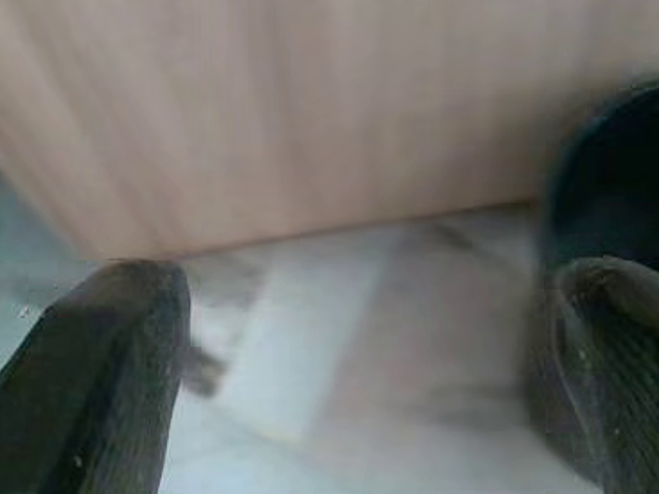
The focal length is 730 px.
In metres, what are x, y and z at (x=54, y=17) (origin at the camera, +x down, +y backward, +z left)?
(-0.140, -0.437, 0.168)

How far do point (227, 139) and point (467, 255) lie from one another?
0.34 metres

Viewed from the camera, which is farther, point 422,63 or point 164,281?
point 422,63

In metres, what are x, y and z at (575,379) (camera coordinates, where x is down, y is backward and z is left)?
(0.017, -0.096, -0.032)

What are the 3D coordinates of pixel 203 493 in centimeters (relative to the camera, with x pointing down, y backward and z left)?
(22.9, -67.8, 11.7)

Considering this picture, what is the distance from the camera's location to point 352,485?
0.67m

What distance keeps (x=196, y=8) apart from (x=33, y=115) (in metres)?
0.16

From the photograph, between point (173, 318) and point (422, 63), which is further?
point (422, 63)

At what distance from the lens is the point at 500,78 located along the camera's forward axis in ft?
1.76

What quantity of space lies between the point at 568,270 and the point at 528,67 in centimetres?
46.5

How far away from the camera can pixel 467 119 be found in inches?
22.66

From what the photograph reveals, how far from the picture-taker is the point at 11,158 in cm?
55.0

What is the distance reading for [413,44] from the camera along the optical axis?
1.623ft

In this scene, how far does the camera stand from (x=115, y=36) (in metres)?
0.46

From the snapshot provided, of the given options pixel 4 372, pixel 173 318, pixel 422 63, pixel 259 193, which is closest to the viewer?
pixel 4 372

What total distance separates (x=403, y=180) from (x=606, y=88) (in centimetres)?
18.9

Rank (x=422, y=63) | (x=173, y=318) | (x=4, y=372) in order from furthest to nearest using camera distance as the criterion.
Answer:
(x=422, y=63), (x=173, y=318), (x=4, y=372)

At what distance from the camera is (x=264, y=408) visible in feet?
2.33

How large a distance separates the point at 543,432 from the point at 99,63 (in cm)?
50.1

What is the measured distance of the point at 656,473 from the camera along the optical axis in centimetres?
7.4

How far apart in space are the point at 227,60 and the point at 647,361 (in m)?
0.45

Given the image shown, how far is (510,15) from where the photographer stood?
0.48m

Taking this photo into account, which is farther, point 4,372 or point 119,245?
point 119,245
